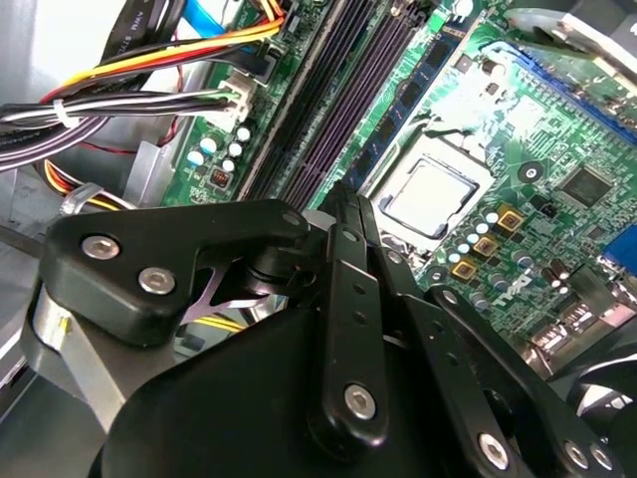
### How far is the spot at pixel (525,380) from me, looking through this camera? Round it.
9 cm.

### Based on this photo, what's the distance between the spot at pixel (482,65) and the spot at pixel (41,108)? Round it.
17 cm.

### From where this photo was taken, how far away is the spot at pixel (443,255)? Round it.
22 cm.

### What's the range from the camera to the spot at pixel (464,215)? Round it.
20 cm.

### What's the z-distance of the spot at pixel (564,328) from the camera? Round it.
24 cm.

